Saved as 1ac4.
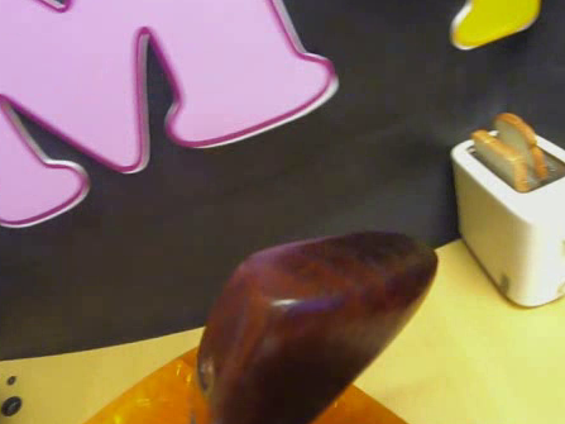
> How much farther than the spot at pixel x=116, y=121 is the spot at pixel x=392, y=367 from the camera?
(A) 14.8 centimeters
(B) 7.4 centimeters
A
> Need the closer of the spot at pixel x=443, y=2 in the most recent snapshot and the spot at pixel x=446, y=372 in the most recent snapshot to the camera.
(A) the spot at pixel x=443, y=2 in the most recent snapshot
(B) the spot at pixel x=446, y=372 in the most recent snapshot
A
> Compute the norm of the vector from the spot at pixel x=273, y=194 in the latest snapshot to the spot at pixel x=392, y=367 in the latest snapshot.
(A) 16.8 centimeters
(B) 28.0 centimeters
B
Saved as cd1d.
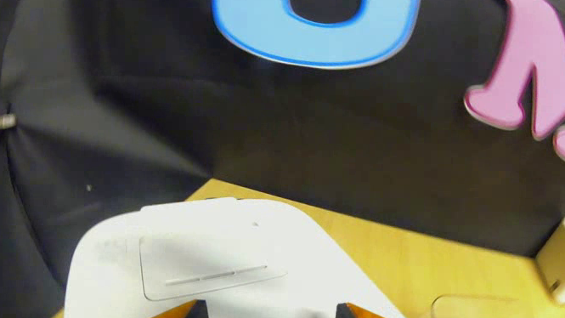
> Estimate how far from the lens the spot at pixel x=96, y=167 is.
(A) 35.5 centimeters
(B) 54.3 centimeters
B
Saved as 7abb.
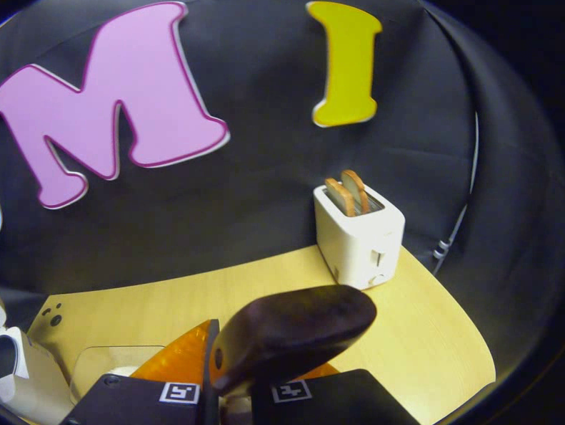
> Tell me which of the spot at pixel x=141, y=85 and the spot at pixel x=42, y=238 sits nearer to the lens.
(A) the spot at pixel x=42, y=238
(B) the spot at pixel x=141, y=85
B
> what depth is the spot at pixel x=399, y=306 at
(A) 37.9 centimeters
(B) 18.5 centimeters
A
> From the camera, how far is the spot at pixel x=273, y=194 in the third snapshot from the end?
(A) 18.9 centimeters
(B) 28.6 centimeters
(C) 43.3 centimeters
C
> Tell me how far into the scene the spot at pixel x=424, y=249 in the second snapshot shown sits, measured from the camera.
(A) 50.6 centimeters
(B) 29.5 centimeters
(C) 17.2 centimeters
A
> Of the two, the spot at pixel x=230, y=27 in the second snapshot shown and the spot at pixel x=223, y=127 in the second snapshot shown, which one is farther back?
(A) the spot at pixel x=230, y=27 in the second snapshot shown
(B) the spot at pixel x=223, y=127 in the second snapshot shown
B
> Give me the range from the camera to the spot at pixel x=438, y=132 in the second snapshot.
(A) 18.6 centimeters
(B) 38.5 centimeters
B
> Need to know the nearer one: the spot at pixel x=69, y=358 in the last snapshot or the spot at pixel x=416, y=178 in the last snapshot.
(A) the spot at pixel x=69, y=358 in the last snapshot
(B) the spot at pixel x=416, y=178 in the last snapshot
A
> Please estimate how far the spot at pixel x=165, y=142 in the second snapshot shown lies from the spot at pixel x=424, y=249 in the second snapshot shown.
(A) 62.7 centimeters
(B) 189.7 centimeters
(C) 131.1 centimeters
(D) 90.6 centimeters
A
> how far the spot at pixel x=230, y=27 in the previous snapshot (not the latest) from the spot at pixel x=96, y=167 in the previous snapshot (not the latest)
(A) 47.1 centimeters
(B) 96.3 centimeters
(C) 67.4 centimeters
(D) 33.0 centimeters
A
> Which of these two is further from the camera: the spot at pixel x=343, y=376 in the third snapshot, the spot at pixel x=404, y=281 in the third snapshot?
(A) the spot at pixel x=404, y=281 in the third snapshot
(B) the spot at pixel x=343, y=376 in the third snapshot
A
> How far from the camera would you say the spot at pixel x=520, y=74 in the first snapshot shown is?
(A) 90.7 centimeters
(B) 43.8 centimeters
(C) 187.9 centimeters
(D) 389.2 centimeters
B
